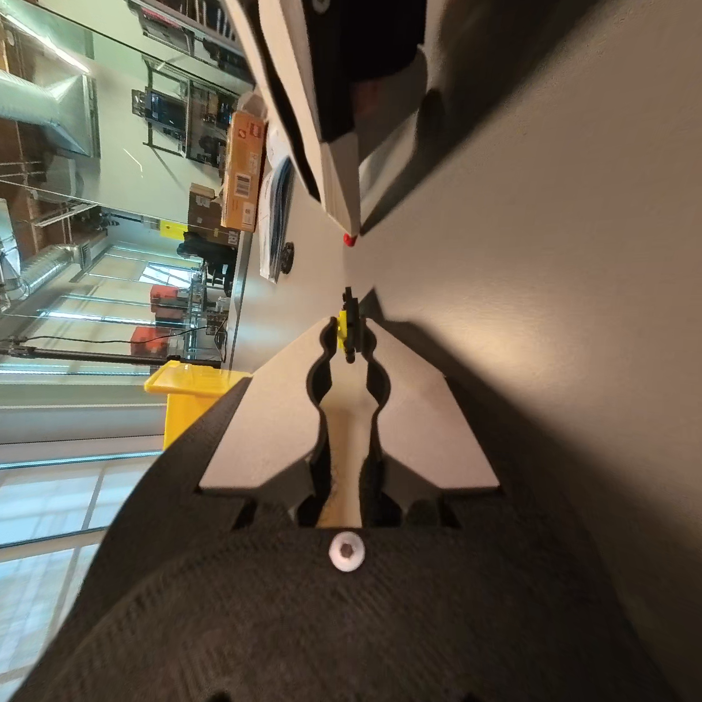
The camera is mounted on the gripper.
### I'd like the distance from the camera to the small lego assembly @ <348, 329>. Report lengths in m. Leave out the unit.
0.14

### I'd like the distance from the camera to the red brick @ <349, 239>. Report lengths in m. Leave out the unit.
0.18

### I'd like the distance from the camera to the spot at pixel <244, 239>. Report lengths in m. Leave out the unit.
0.59

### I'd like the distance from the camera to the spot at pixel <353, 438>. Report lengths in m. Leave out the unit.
0.16

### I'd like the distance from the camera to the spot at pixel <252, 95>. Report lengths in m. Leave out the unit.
0.41

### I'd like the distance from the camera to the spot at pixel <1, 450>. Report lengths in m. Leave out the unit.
2.60

